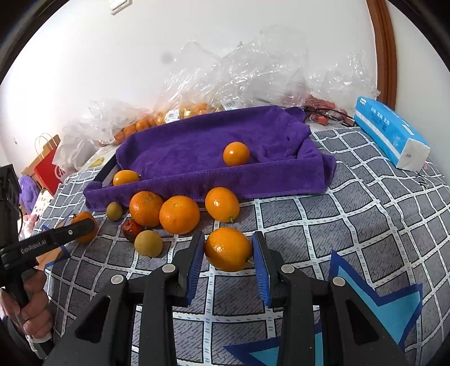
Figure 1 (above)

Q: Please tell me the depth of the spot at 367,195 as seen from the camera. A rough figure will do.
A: About 140 millimetres.
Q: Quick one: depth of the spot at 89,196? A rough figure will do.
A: About 199 millimetres.
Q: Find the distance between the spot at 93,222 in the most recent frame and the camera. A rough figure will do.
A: About 168 millimetres.
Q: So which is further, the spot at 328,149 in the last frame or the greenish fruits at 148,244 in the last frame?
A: The spot at 328,149 in the last frame.
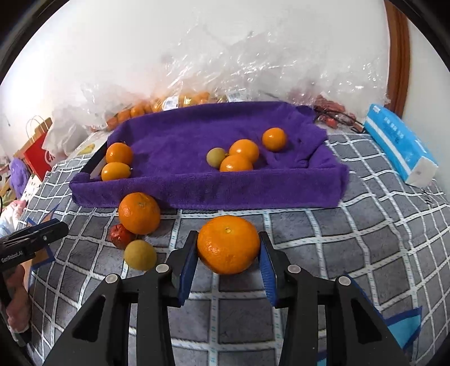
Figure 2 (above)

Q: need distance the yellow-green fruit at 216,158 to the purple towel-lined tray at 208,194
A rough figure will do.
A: About 55 millimetres.
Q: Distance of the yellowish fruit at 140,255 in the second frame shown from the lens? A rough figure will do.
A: About 116 millimetres.
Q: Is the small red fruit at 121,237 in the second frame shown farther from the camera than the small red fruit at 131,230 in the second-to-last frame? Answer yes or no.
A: No.
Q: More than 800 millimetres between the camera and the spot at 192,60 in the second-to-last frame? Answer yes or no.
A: No.
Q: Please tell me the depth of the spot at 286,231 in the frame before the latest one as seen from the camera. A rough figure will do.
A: About 145 millimetres.
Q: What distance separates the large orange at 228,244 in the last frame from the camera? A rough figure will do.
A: About 96 millimetres.
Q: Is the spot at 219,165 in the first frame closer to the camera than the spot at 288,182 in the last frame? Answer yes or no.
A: No.
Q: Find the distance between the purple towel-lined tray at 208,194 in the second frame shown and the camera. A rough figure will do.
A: About 154 millimetres.
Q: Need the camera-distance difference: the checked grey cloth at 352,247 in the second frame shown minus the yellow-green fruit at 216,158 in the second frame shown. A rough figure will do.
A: About -75 millimetres.
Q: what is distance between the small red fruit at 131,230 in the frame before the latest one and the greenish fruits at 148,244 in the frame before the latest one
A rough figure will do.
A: About 37 millimetres.
